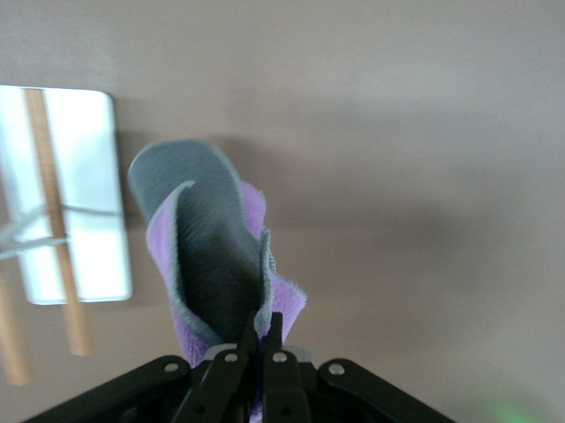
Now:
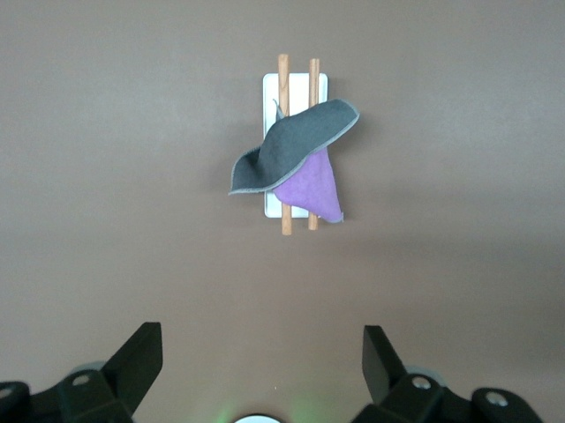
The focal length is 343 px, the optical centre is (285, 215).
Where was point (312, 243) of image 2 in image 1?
[109, 329]
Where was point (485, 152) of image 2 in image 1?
[344, 207]
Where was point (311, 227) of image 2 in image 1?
[71, 347]
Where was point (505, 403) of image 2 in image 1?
on the gripper
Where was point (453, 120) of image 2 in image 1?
[303, 165]
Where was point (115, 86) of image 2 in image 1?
out of view
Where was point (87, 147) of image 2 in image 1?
out of view
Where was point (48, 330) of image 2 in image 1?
out of view
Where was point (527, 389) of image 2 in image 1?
out of view
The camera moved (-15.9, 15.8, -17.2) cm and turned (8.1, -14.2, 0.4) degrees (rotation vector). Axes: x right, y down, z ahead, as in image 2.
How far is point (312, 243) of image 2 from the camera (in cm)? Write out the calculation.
Same point in image 1: (109, 329)
Lens distortion: small
With the camera's turn undone = (109, 329) rotated by (-8.1, 14.2, -0.4) degrees = (200, 374)
Disparity in y = 374 - 243 = 131 px
Pixels from centre = 374 - 215 = 159 px
Depth = (focal length × move down - pixels from centre × move ahead) / disparity = (343 × 15.8 - 159 × (-17.2)) / 131 = (5419.4 - (-2734.8)) / 131 = 8154.2 / 131 = 62.2 cm
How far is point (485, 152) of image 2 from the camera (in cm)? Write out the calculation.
Same point in image 1: (344, 207)
Lens distortion: small
With the camera's turn undone = (344, 207) rotated by (-8.1, 14.2, -0.4) degrees = (438, 256)
Disparity in y = 256 - 152 = 104 px
Pixels from centre = 256 - 215 = 41 px
Depth = (focal length × move down - pixels from centre × move ahead) / disparity = (343 × 15.8 - 41 × (-17.2)) / 104 = (5419.4 - (-705.2)) / 104 = 6124.6 / 104 = 58.9 cm
